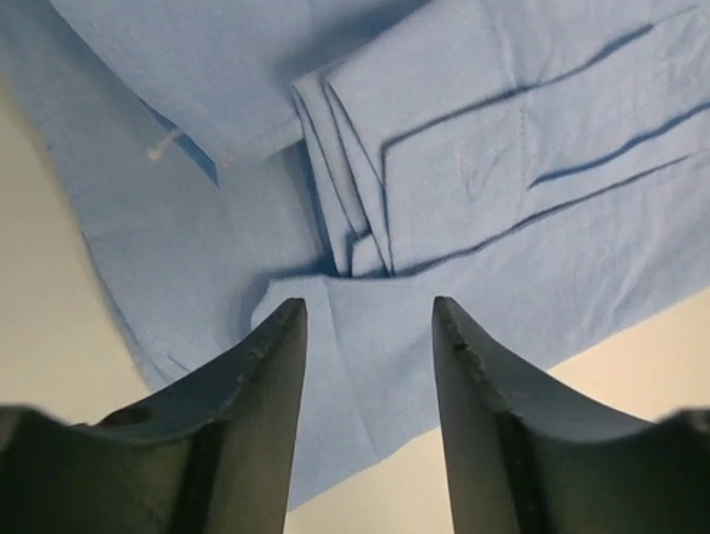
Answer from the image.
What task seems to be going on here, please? The gripper seems to be folding or arranging a piece of blue cloth on a pale surface.
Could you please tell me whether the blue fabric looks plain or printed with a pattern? The blue fabric looks plain, with visible folds and creases but no printed pattern.
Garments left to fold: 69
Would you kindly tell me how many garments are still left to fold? There are 69 garments left to fold.
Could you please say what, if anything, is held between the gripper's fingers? Nothing appears to be held
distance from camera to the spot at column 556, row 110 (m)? About 0.211 meters
